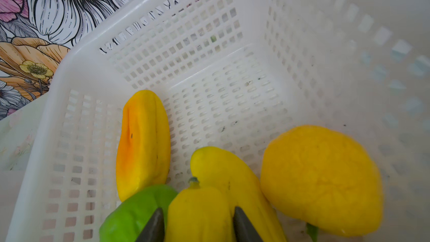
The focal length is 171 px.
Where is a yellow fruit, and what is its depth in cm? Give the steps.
Location: (199, 221)
Opposite edges: (167, 220), (232, 220)
Span in the image = 232 - 167 = 65 px
Actual span ≈ 3.0 cm
Distance = focal length * actual span / span in the image = 171 * 3.0 / 65 = 7.9 cm
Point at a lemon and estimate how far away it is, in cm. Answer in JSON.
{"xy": [320, 182], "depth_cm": 9.6}
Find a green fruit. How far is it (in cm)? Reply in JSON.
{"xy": [131, 221], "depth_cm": 12.4}
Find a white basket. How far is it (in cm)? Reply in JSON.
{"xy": [197, 36], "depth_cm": 21.2}
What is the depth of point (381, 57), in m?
0.09
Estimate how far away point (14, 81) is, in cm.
45.9
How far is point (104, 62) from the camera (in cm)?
21.6
